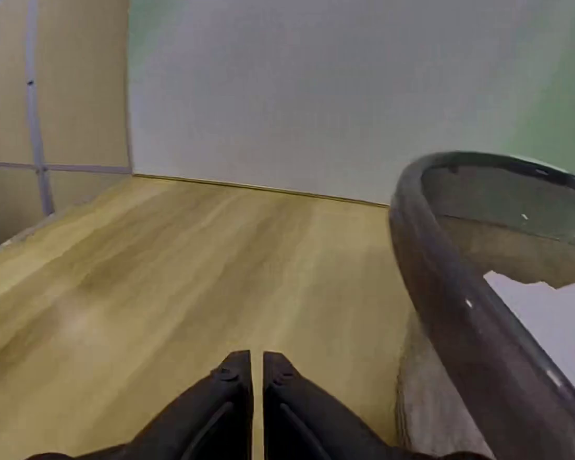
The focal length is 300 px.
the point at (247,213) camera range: 44.1 centimetres
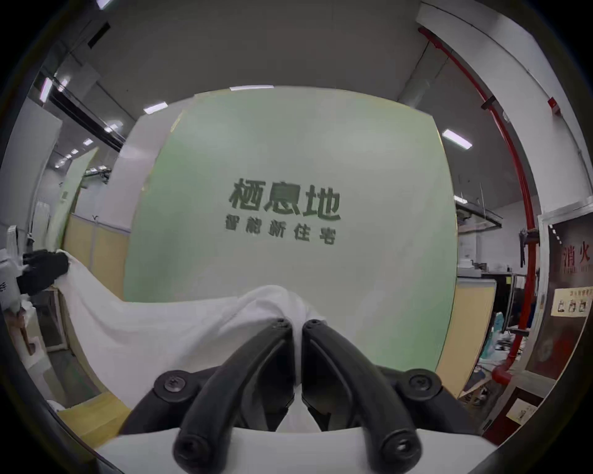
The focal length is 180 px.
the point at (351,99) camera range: 54.4 centimetres
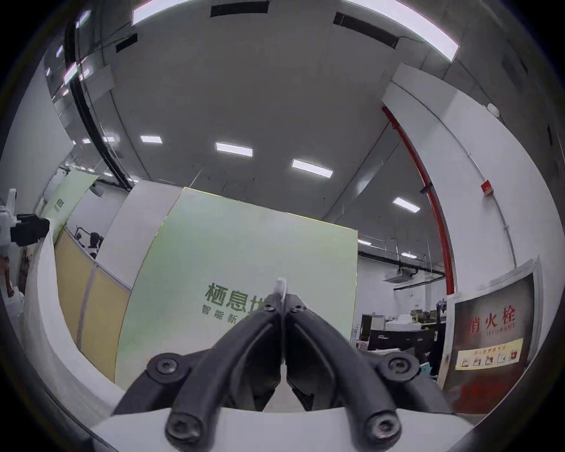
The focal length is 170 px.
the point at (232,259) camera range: 79.8 centimetres
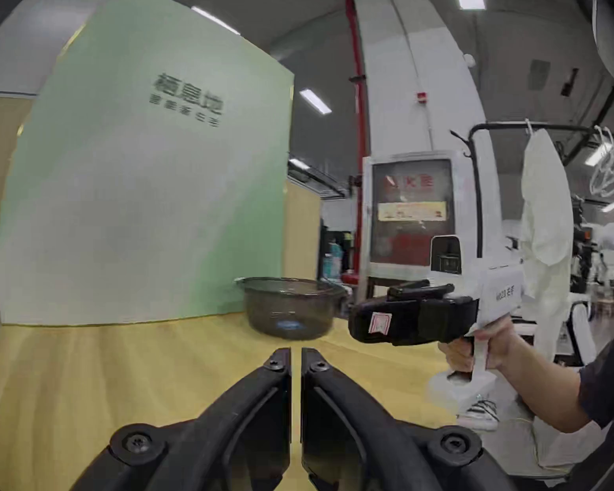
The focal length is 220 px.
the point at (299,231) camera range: 124.6 centimetres
